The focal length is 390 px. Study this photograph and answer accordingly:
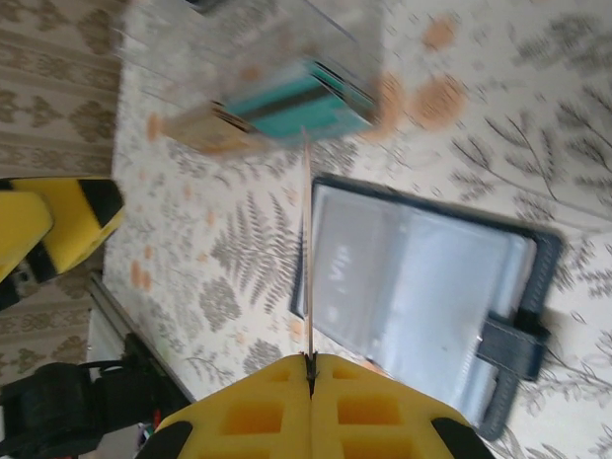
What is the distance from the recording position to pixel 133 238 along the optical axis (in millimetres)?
545

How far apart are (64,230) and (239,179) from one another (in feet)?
0.539

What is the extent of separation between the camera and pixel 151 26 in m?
0.503

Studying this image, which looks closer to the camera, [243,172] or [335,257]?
[335,257]

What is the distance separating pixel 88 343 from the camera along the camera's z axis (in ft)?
2.296

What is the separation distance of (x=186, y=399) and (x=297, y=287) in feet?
0.766

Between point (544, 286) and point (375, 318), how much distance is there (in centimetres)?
9.2

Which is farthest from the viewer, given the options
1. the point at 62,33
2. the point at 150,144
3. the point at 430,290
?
the point at 62,33

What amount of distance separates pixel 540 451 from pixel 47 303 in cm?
73.9

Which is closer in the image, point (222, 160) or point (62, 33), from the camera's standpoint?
point (222, 160)

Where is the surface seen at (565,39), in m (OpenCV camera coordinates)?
(0.113, -0.083, 0.166)

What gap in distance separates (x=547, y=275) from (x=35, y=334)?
773mm

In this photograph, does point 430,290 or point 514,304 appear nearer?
point 514,304

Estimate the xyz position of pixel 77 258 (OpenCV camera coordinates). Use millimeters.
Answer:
(-128, 16, 213)

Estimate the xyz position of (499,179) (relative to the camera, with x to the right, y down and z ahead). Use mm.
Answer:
(94, -24, 186)

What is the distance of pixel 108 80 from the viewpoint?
0.635 meters

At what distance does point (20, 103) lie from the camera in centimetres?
56.6

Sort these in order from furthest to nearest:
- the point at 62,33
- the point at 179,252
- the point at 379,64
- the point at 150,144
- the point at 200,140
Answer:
the point at 62,33, the point at 150,144, the point at 179,252, the point at 200,140, the point at 379,64

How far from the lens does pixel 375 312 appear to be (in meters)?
0.229

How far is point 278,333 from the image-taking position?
1.009 feet

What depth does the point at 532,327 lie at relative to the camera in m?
0.169

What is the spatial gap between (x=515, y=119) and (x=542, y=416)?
0.136 m

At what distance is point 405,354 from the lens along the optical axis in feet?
0.703
